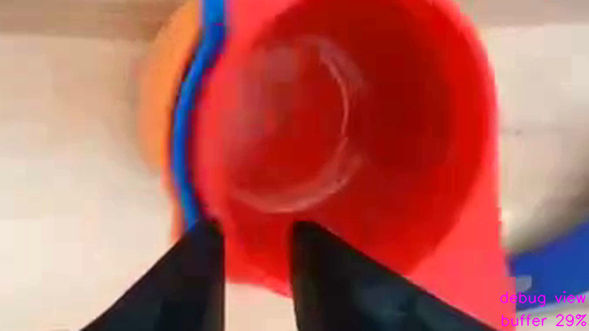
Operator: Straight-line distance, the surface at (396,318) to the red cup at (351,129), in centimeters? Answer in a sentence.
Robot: The surface at (396,318) and the red cup at (351,129) sit about 11.9 centimeters from each other.
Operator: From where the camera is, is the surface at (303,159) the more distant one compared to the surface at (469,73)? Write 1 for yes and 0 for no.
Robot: 1
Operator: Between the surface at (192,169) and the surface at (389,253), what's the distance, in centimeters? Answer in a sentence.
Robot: The distance of the surface at (192,169) from the surface at (389,253) is about 6.2 centimeters.
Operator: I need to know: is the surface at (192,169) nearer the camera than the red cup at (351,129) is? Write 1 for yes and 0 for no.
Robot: 1
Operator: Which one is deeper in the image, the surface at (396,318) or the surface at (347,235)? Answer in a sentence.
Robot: Of the surface at (347,235) and the surface at (396,318), the one sitting further away is the surface at (347,235).
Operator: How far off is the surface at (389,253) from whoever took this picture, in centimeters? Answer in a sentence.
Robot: The camera is separated from the surface at (389,253) by 15.7 centimeters.
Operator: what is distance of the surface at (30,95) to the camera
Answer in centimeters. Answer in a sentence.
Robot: From where the picture was taken, the surface at (30,95) is about 15.7 centimeters away.
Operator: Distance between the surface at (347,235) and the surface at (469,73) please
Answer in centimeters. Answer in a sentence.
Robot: From the surface at (347,235) to the surface at (469,73) it is 5.5 centimeters.
